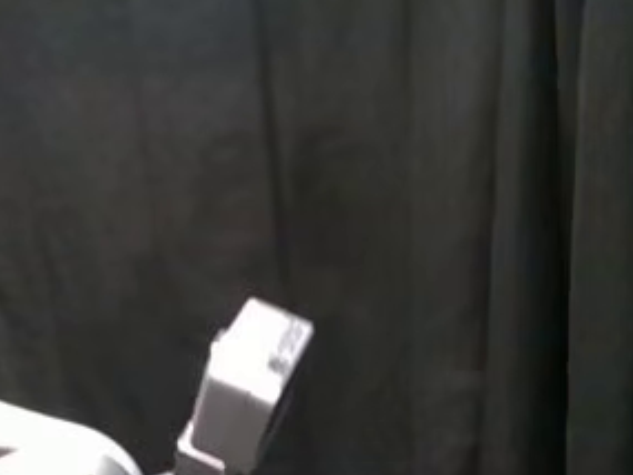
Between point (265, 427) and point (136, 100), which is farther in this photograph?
point (136, 100)

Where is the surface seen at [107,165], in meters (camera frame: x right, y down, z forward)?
(-0.298, -0.102, 1.242)

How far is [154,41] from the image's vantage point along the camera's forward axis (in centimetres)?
119.9

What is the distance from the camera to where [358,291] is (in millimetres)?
1201

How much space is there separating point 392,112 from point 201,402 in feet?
3.009

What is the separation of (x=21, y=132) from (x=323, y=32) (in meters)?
0.460

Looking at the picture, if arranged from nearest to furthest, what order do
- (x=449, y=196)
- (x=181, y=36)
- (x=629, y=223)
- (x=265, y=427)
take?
(x=265, y=427)
(x=629, y=223)
(x=449, y=196)
(x=181, y=36)

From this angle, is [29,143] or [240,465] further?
[29,143]

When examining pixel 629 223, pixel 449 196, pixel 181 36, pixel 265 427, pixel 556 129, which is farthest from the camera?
pixel 181 36

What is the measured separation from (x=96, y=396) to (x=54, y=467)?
3.171ft

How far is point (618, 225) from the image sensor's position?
0.815m

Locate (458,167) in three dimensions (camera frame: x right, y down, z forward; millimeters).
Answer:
(167, -81, 1084)

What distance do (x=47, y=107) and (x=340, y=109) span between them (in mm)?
421

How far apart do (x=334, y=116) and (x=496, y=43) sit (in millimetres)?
233

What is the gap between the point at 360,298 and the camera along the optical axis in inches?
47.32

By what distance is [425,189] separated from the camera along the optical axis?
44.43 inches

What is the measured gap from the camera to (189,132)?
1.210m

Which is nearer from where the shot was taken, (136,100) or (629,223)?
(629,223)

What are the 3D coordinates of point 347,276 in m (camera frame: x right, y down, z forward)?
(0.040, 0.055, 1.201)

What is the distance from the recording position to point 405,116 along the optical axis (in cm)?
115.1

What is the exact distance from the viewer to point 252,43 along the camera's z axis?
46.21 inches

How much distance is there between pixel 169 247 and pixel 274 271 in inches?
6.14

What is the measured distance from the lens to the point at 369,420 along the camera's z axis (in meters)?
1.227
